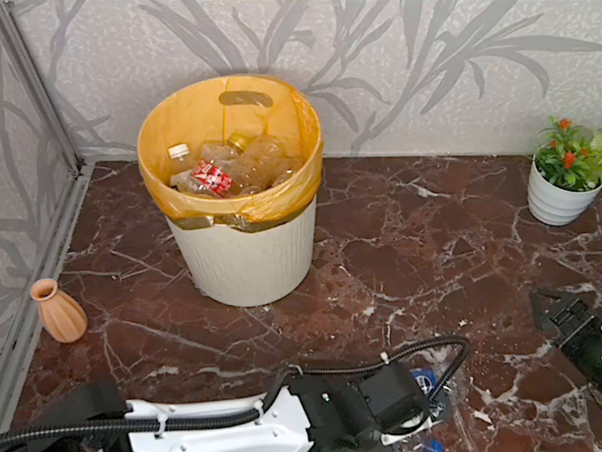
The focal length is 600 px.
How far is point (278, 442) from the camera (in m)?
0.537
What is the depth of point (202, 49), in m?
1.074
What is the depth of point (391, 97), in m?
1.166
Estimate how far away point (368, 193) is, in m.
1.177
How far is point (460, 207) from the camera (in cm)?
116.3
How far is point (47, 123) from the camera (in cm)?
114.4
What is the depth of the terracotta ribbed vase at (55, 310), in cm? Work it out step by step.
Edge pixels: (29, 284), (81, 336)
Actual size ≈ 11.8 cm
Size in the image = sqrt((81 - 29)^2 + (336 - 284)^2) = 74 px
Distance from the camera = focal length * actual size / size in the image = 600 * 11.8 / 74 = 95.7 cm
